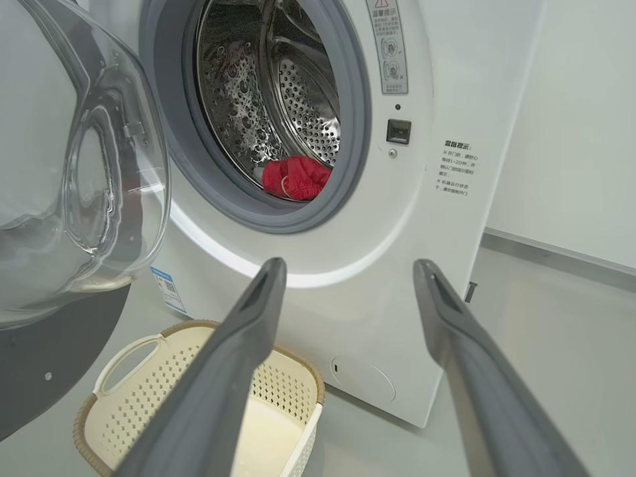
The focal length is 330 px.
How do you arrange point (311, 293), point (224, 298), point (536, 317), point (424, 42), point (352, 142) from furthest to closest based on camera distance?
point (536, 317) > point (224, 298) > point (311, 293) > point (352, 142) > point (424, 42)

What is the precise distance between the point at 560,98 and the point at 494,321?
1.599ft

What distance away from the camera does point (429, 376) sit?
0.410m

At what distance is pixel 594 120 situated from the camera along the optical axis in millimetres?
615

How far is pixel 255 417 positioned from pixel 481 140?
0.507 m

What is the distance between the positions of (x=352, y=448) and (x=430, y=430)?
0.129 m

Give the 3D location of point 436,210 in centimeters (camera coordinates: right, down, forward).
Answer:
(10.9, -2.5, 29.2)

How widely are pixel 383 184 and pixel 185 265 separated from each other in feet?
1.317

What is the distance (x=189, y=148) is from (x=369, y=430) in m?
0.509

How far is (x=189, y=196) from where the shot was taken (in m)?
0.507

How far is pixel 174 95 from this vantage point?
450 millimetres

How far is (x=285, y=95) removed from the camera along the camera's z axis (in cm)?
70.7

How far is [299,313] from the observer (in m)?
0.473

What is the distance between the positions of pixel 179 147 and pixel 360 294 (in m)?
0.320

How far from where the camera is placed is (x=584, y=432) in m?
0.482

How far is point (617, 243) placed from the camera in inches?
27.53

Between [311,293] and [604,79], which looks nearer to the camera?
[311,293]

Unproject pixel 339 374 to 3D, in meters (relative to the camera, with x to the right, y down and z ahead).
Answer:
(0.034, 0.215, 0.508)

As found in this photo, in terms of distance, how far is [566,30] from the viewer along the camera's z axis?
569 mm

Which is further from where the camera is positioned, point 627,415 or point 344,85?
point 627,415

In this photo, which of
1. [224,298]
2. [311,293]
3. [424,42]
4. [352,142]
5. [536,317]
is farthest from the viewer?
[536,317]

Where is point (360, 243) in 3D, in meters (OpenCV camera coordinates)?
(0.050, 0.006, 0.374)

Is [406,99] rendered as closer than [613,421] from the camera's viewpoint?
Yes
